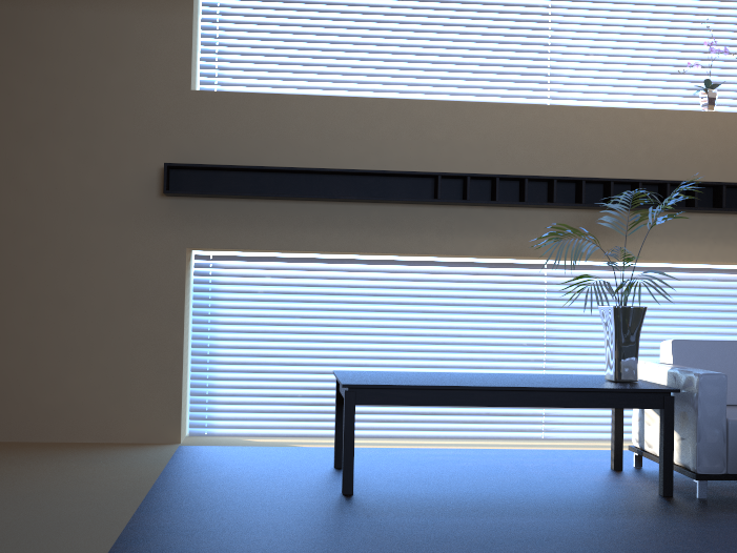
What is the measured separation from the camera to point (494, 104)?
271 inches

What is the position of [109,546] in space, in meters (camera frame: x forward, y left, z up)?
(3.95, 1.10, -1.14)

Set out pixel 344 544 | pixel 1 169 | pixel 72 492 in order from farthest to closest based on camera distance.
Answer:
pixel 1 169
pixel 72 492
pixel 344 544

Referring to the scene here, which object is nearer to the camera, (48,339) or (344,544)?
(344,544)

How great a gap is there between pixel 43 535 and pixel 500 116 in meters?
4.37

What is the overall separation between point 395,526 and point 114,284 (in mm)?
3137

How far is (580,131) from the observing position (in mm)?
6956

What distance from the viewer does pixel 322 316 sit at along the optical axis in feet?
23.3

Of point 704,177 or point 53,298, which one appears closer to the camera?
point 53,298

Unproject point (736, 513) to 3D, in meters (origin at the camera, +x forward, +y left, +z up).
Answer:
(4.88, -1.91, -1.23)

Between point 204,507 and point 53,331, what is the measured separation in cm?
246

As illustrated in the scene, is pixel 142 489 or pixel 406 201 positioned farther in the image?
pixel 406 201

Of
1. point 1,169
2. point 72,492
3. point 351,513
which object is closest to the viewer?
point 351,513

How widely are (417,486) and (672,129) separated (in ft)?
11.4

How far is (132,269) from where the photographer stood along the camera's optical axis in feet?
21.8

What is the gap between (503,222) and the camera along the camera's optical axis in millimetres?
6886

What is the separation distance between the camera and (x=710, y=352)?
19.7 ft

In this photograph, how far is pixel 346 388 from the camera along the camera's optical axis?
524cm

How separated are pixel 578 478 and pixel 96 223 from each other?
3.71 meters

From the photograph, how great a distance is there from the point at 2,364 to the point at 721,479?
4751 millimetres

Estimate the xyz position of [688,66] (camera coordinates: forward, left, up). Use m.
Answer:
(7.20, -2.47, 1.62)

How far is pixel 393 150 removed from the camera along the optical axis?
269 inches

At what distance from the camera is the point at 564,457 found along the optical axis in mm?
6447
